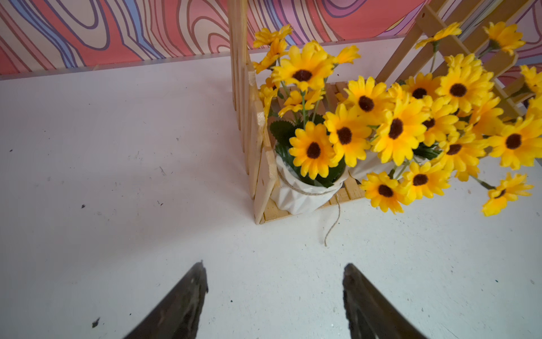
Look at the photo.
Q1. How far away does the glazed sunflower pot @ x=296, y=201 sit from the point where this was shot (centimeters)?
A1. It's 21.1cm away.

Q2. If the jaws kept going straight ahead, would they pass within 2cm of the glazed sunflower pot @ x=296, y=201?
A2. Nope

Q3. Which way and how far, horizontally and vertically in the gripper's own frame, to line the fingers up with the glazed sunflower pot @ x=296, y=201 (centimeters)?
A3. Move 2.7cm right and 4.0cm down.

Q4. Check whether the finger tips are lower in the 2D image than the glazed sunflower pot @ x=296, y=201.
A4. Yep.

